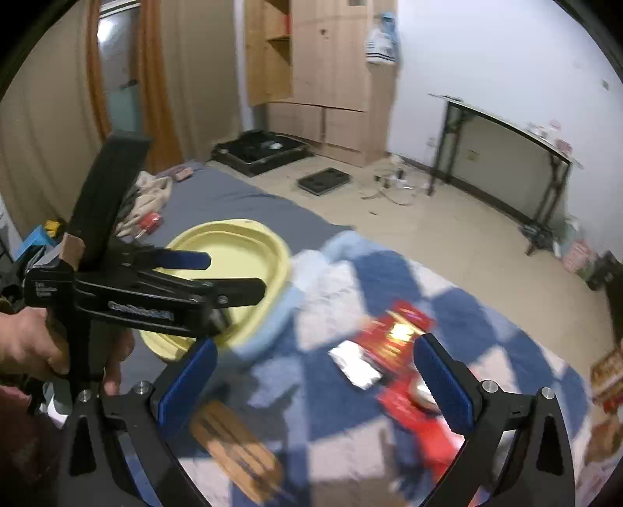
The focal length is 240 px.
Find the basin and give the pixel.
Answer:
(280, 265)

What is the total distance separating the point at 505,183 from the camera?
132.9cm

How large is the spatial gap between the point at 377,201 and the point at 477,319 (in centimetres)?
124.5

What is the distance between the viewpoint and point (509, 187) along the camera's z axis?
1314mm

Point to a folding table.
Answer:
(500,119)

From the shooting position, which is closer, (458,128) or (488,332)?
(488,332)

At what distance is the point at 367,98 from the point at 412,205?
83.0 cm

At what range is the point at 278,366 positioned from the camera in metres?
0.34

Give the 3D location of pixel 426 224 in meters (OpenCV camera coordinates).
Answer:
(0.696, -0.261, 1.332)

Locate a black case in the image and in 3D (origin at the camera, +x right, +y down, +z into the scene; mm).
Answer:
[261,150], at (-399, -936, 1750)

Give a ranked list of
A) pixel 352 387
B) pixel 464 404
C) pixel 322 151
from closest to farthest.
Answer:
pixel 464 404 → pixel 352 387 → pixel 322 151

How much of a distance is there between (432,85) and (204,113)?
6.162ft

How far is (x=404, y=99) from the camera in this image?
1.53 m

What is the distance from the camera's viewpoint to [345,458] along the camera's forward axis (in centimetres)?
24.1

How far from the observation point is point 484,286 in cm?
101.8

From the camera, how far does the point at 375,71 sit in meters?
1.26

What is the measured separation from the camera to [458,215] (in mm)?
1406

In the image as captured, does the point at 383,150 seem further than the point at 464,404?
Yes

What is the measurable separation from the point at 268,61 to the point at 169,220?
1.98m

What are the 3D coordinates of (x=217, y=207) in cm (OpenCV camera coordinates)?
(-26.3, -17.0, 63.1)
